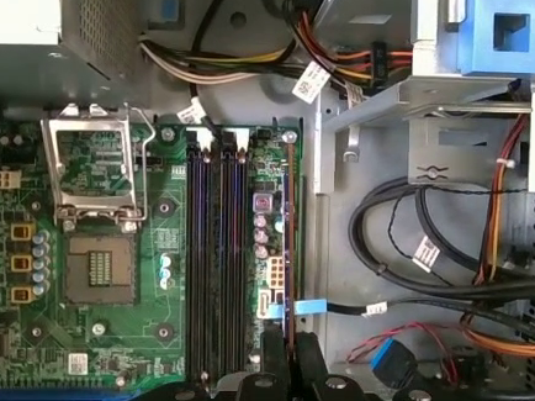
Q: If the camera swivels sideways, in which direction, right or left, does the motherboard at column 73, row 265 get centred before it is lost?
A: left
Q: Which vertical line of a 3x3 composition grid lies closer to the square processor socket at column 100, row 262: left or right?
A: left
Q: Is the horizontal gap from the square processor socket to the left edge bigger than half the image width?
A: no
